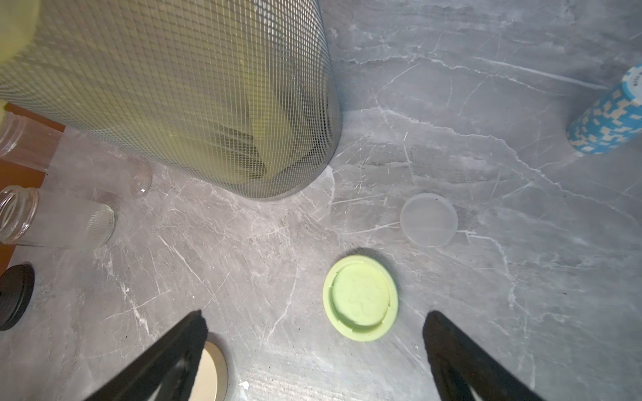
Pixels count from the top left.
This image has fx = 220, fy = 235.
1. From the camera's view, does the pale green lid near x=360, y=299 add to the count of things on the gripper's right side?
yes
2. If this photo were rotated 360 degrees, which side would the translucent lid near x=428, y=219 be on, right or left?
right
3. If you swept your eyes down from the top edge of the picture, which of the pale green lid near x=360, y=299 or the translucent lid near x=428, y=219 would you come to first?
the translucent lid
